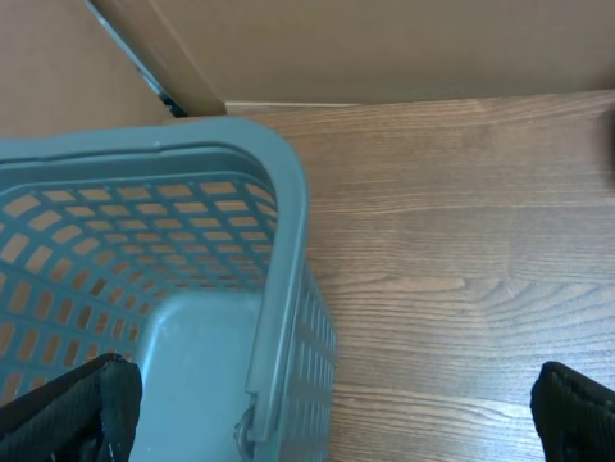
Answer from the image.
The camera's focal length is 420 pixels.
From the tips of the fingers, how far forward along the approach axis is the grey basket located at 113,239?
About 267 millimetres

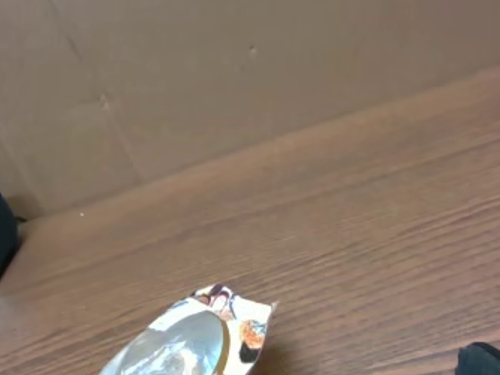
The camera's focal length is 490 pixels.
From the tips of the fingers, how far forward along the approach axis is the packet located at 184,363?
About 135 millimetres

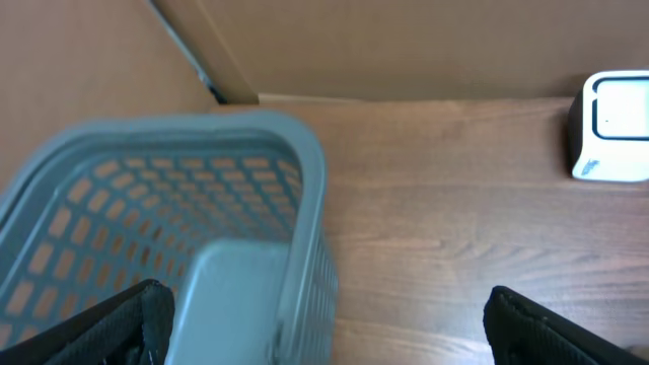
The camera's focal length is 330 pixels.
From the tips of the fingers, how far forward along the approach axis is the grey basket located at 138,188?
About 264 millimetres

